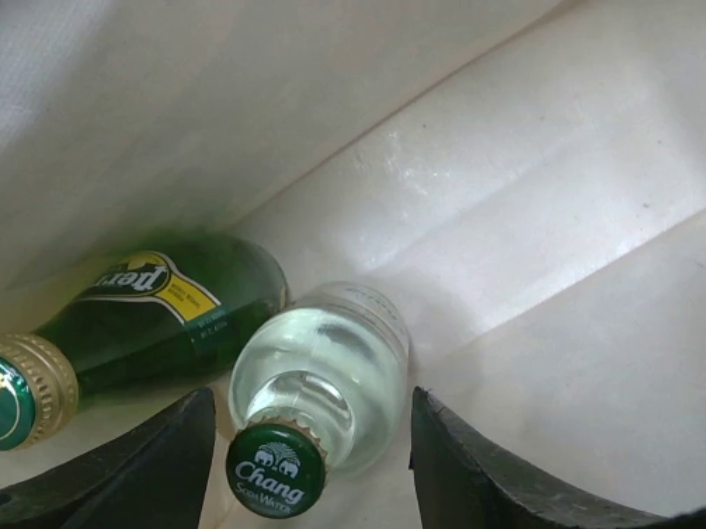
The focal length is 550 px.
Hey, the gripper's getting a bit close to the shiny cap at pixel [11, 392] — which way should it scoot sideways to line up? Left
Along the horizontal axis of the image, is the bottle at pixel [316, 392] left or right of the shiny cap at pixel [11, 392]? Right
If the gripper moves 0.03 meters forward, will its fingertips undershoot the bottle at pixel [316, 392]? No
